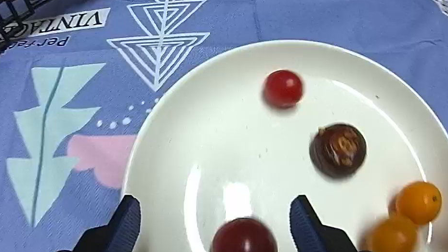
If you index the photo as a matrix with rows counted from the top, does the dark red fruit located at 243,247 sit in a later row than the dark brown round fruit located at 337,151?
Answer:
Yes
Rotate this image 180 degrees: would the dark brown round fruit located at 337,151 then appear lower than the small red fruit located at 283,88?
Answer:
No
Scanning this photo from bottom to top, which of the small red fruit located at 283,88 or the dark red fruit located at 243,247 do you reach last?
Answer:
The small red fruit
Told to pick the object farther right in the photo, which should the robot choose: the dark red fruit located at 243,247 or the dark brown round fruit located at 337,151?
Answer:
The dark brown round fruit
To list the dark red fruit located at 243,247 after the dark brown round fruit located at 337,151 when naming things across the image from one edge to the other, which edge, left or right, do you begin at?
Answer:
Right
